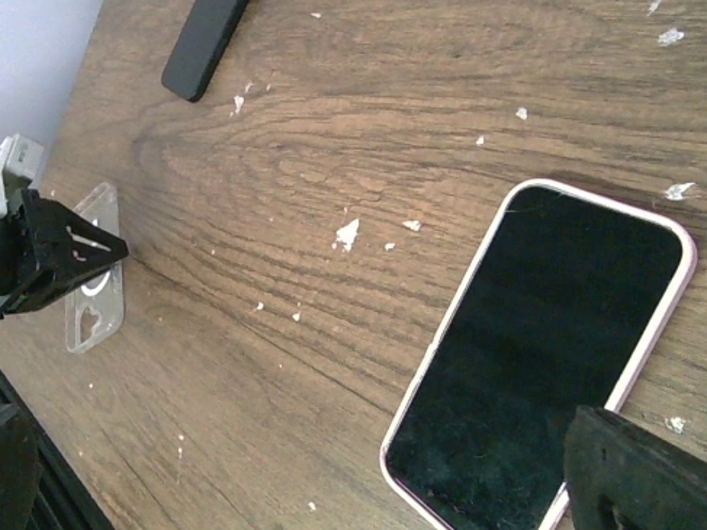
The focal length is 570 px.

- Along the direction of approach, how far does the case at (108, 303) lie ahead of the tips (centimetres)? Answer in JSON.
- {"estimate_cm": 35.0}
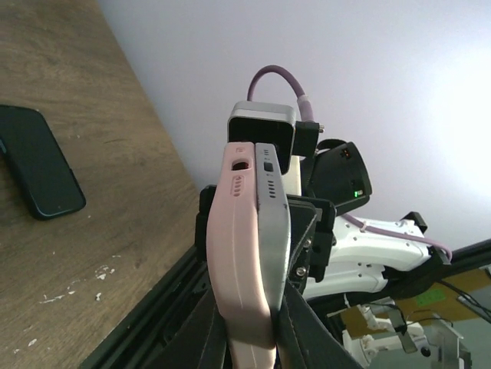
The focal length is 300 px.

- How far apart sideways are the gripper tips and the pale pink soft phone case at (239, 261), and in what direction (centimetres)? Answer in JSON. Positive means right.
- {"right_cm": -0.3}
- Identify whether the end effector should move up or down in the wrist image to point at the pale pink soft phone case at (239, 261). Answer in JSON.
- {"estimate": "up"}
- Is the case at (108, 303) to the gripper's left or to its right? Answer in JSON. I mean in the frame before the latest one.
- {"estimate": "left"}
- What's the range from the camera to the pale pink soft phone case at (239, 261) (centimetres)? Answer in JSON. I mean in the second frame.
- {"estimate_cm": 7.5}
